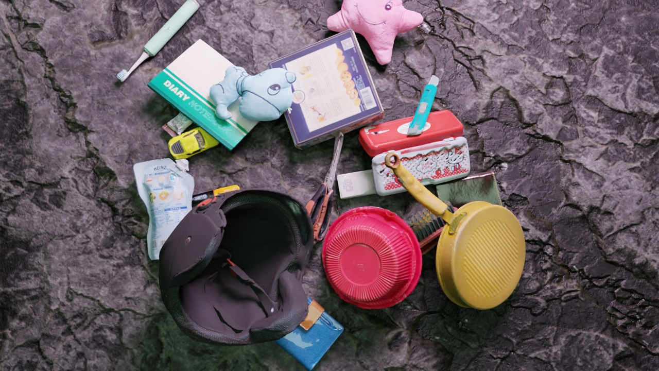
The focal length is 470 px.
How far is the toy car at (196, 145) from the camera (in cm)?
91.4
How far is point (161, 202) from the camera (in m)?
0.88
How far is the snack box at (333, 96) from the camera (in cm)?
92.5
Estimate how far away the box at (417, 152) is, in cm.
90.8
